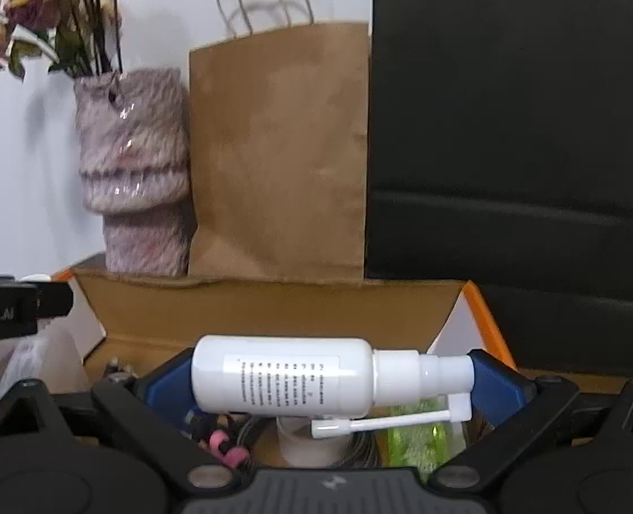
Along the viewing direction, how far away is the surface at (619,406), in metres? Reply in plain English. The z-distance from the camera to the surface at (619,406) is 0.068m.
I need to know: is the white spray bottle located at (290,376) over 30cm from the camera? no
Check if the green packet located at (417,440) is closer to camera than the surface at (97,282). yes
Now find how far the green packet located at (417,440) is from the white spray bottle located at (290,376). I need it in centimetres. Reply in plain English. The white spray bottle located at (290,376) and the green packet located at (417,440) are 12.2cm apart.
